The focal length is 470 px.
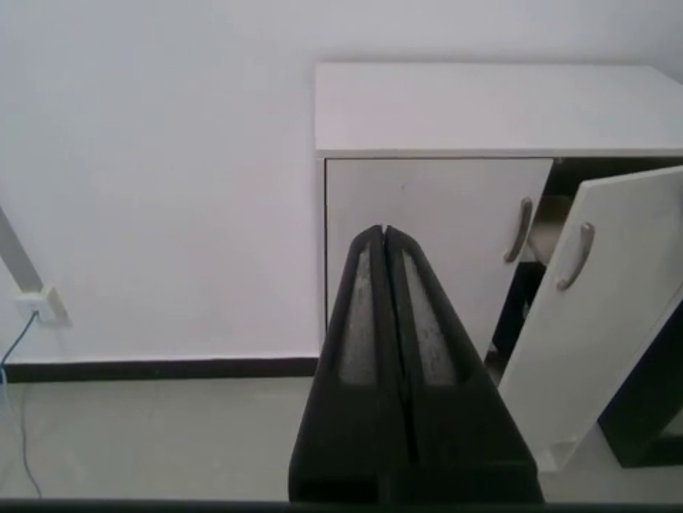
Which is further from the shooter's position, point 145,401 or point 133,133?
point 145,401

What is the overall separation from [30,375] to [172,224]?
0.574 meters

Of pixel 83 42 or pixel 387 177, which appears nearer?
pixel 387 177

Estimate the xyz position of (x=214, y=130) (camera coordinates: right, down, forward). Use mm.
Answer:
(-192, -190, 712)

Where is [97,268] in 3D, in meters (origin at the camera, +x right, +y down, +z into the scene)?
(-0.452, 0.023, 0.871)

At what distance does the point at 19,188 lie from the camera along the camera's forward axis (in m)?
0.755

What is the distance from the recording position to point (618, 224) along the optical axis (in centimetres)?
50.9

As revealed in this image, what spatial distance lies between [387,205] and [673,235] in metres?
0.344

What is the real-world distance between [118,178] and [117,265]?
0.627ft

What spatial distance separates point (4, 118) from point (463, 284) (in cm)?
68.6

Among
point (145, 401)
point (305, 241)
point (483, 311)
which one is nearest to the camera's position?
point (483, 311)

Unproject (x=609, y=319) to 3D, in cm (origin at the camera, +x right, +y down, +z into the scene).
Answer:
(36.1, 8.5, 62.2)

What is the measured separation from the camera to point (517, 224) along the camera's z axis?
525mm

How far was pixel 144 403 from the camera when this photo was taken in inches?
41.27

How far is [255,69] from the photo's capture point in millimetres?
658

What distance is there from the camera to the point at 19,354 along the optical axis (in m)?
1.017

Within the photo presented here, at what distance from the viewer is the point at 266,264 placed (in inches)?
35.07

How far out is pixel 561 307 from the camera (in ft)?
1.904

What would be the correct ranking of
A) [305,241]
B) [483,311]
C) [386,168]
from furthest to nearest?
[305,241], [483,311], [386,168]

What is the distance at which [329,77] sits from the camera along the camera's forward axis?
597 mm

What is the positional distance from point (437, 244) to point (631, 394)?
66.4 centimetres

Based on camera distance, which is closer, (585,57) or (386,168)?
(386,168)

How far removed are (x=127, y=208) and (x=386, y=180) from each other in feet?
1.693
